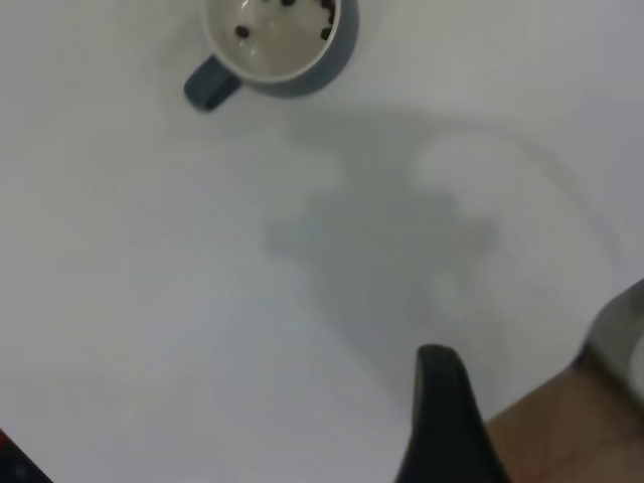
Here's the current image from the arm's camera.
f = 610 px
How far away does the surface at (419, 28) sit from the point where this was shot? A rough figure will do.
Approximately 438 millimeters
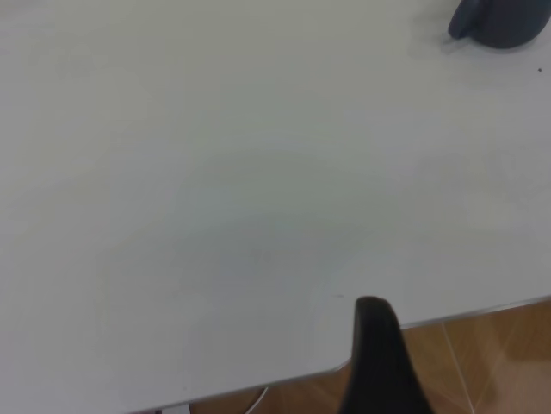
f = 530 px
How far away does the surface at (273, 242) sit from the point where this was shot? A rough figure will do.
Approximately 514 millimeters
